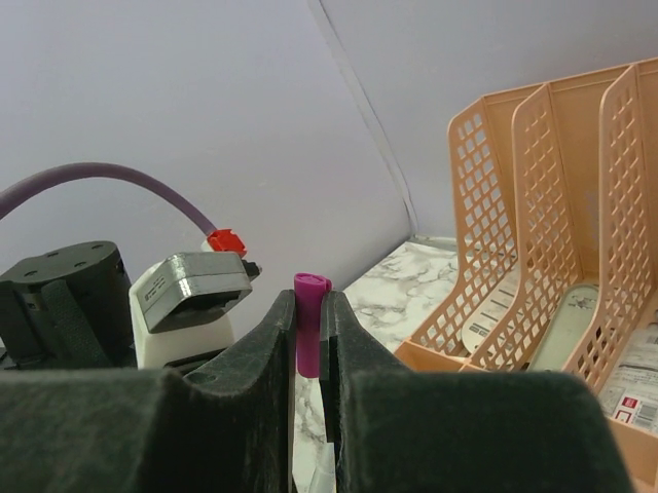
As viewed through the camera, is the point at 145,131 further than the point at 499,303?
Yes

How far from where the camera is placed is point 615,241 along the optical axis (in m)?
0.384

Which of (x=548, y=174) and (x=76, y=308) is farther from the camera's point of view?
(x=548, y=174)

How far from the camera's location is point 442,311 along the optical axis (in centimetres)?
49.2

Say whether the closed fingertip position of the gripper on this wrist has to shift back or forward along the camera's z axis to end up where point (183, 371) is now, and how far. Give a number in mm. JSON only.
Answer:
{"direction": "forward", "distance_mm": 49}

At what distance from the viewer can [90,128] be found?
0.565 m

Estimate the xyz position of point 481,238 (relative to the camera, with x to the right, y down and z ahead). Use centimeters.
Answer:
(19.6, -1.2, 52.5)

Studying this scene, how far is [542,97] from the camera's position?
1.419 feet

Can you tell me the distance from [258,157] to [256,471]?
2.189ft

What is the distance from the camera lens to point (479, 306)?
1.770 feet

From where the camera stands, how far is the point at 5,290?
0.719ft

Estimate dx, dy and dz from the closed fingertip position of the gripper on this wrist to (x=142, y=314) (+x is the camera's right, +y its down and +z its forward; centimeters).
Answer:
(-8.3, 1.4, 4.3)

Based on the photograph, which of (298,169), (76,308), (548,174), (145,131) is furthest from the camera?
(298,169)

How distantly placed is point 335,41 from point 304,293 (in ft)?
2.336

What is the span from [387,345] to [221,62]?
0.514m

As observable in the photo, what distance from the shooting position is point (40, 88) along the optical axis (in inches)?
20.71

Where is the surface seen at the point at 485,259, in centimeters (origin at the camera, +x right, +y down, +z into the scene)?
(21.3, 1.5, 55.5)

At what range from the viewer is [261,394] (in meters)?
0.067

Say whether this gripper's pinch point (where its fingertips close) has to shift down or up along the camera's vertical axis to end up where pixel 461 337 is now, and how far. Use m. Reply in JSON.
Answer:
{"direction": "down", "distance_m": 0.095}

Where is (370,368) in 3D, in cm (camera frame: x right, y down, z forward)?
(0.8, 2.3, 7.8)

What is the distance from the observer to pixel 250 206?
70.2 centimetres

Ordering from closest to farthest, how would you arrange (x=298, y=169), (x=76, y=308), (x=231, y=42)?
(x=76, y=308) < (x=231, y=42) < (x=298, y=169)

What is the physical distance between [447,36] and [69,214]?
1.920ft

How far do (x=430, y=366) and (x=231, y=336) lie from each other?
0.933 ft

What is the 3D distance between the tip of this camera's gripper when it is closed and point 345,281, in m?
0.683

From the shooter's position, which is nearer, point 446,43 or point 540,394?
point 540,394

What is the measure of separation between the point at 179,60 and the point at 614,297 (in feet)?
2.127
